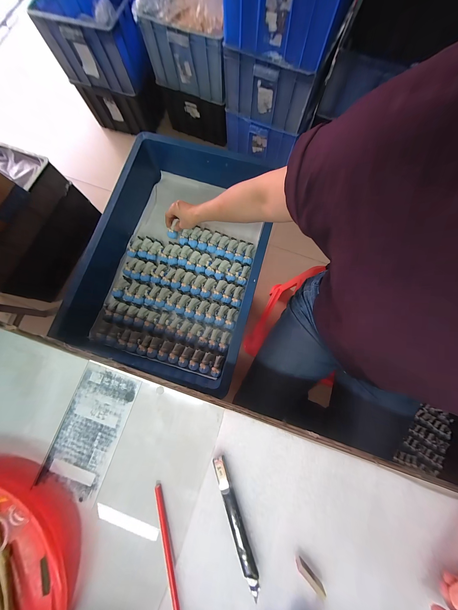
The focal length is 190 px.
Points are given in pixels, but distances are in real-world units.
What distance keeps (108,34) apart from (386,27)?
1.124 m

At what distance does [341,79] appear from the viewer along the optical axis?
879 millimetres

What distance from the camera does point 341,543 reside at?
0.746ft

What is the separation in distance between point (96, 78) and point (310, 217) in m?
1.532

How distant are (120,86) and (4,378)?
149.4cm

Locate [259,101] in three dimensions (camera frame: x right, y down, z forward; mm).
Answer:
(148, -975, 930)

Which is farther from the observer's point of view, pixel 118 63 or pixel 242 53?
pixel 118 63

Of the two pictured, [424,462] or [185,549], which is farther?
[424,462]

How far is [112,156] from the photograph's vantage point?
1308 mm

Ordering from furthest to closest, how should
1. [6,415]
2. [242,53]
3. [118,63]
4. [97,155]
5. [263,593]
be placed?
[97,155] > [118,63] > [242,53] > [6,415] > [263,593]

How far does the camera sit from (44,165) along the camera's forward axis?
0.817 meters

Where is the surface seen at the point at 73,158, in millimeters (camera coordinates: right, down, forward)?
(-1029, -969, 1287)

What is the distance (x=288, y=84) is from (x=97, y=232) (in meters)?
1.019

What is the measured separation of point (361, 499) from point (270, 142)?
4.712 feet

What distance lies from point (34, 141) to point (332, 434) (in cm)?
240.5

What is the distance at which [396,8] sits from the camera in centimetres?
66.2

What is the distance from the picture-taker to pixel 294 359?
439mm

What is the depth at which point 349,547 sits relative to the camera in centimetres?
22.8

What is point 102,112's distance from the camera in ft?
3.877

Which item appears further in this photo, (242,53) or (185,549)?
(242,53)

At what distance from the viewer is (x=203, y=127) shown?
1.185 meters

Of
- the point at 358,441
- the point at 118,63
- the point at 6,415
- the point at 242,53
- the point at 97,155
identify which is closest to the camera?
the point at 6,415

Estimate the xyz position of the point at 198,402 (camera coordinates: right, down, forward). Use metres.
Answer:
(-0.040, 0.128, 0.256)
